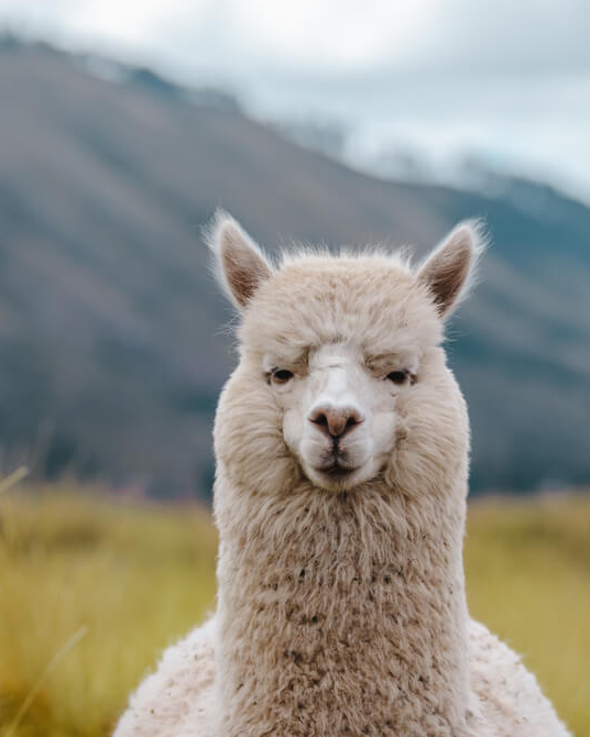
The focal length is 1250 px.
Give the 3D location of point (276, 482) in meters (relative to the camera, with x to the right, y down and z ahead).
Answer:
(-0.05, 0.31, 3.39)

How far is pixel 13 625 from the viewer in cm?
564

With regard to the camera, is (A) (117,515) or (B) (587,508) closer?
(A) (117,515)

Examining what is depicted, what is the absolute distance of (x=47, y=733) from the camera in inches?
207

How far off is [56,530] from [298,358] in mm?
8556

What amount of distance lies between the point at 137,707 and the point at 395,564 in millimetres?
1238

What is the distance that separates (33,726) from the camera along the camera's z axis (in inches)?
205

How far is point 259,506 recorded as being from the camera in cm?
344

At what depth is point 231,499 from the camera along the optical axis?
3.53 metres

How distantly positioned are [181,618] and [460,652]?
189 inches

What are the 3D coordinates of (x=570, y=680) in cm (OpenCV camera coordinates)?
(146, 165, 646)

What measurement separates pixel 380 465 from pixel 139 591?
608 centimetres

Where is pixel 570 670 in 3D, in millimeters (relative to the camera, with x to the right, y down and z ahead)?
(1511, 1651, 6667)

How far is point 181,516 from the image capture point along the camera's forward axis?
51.7 feet

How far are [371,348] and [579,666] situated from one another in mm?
4047

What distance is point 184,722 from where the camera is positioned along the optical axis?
12.3 ft

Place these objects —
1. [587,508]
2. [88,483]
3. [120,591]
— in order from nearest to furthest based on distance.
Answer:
[120,591] < [88,483] < [587,508]

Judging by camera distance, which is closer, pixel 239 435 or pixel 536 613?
pixel 239 435

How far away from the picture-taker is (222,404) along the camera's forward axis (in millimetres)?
3583

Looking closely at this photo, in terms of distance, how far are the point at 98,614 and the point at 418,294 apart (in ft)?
12.3

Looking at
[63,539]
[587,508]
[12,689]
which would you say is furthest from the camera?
[587,508]

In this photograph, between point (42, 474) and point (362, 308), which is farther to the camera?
point (42, 474)

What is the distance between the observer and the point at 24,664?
219 inches
